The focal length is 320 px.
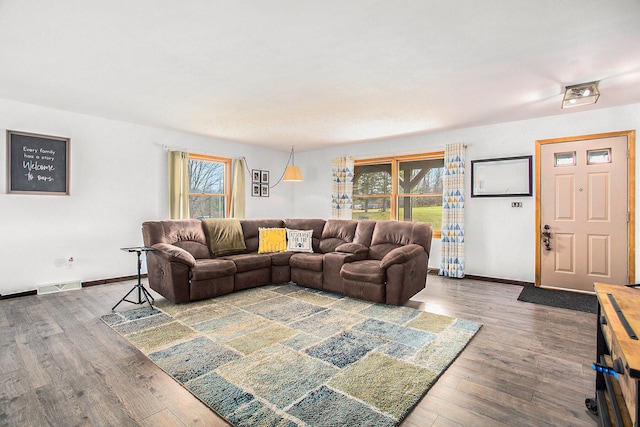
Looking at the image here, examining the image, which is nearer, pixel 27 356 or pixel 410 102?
pixel 27 356

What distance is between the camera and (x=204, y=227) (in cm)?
482

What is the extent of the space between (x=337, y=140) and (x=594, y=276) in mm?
4418

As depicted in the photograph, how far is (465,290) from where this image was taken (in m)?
4.45

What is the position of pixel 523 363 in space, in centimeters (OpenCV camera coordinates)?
(151, 112, 237)

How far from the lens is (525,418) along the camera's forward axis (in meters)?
1.75

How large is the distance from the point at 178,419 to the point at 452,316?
8.94 feet

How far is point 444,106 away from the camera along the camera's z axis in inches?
158

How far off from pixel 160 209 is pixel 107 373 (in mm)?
3540

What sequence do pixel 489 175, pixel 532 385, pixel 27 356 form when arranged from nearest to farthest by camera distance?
pixel 532 385 < pixel 27 356 < pixel 489 175

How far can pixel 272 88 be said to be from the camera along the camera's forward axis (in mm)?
3426

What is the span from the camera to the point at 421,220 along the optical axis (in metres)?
5.85

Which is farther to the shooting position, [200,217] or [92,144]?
[200,217]

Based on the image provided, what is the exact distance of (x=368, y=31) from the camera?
231 cm

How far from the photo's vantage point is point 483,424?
170cm

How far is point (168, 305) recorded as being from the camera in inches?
146

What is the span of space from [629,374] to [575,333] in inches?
99.1

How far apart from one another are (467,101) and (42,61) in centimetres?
435

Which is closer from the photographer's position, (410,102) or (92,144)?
(410,102)

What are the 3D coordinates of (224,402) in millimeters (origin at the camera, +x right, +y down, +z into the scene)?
(-562, 1113, 1873)

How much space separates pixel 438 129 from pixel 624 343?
4.63 m

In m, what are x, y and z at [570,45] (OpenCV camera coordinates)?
(1.96, -1.32, 2.49)

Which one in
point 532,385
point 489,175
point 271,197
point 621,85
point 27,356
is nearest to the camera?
point 532,385
